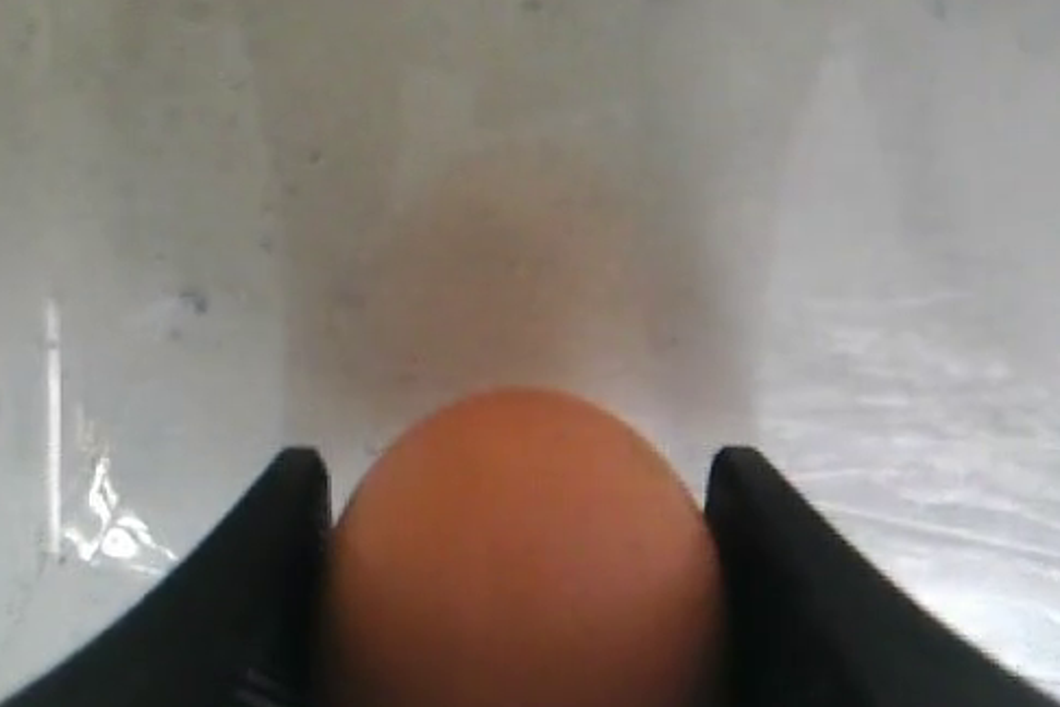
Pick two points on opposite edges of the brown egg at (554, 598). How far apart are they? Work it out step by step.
True span ≈ 3.6 cm
Opposite edges: (326, 598), (723, 598)
Apparent span = 723 - 326 = 397 px
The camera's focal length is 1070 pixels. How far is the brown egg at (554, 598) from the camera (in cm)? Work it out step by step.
Depth = focal length * true span / apparent span = 1070 * 3.6 / 397 = 9.7 cm
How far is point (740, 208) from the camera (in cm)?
10.7
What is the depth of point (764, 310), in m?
0.115
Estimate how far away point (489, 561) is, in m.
0.091
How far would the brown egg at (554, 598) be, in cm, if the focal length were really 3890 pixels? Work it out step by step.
Depth = focal length * true span / apparent span = 3890 * 3.6 / 397 = 35.3 cm
